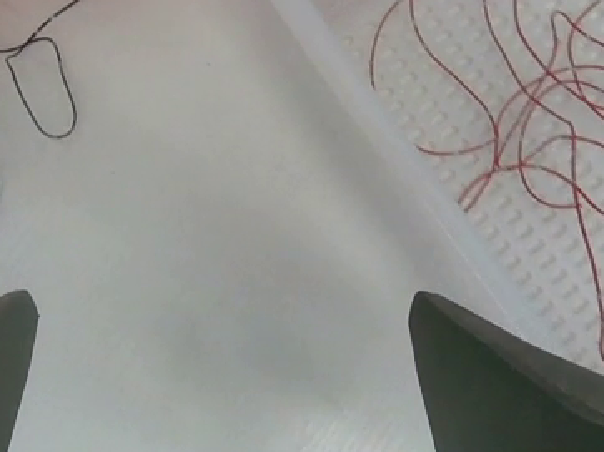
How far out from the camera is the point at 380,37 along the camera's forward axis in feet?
1.239

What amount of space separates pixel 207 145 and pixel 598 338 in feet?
0.757

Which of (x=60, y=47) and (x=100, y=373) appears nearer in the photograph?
(x=100, y=373)

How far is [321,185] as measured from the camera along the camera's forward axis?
36.5 centimetres

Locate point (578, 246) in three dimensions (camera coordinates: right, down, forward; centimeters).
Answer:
(14.4, 1.1, 36.1)

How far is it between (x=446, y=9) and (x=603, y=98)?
0.325ft

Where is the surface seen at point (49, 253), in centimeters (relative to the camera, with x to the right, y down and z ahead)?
(-14.0, 1.5, 34.4)

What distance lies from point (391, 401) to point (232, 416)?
8.4cm

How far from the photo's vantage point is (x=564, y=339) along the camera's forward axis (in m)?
0.352

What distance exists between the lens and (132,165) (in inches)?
14.12

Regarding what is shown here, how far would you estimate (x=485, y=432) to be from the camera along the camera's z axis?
0.373 feet

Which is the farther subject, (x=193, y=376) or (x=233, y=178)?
(x=233, y=178)

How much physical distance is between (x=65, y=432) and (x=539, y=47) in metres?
0.335

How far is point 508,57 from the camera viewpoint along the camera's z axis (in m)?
0.380

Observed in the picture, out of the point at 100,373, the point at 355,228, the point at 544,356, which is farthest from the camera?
the point at 355,228

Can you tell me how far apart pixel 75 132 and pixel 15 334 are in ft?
0.815

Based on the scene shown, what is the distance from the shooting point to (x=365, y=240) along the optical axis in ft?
1.184

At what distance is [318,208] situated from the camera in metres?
0.362

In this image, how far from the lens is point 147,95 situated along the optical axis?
1.207 feet

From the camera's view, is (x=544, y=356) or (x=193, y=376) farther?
(x=193, y=376)

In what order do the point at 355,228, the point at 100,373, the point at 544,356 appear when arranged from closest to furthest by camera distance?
the point at 544,356
the point at 100,373
the point at 355,228

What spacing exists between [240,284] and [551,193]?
6.85 inches

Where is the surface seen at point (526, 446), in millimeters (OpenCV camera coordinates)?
(33, 32, 99)
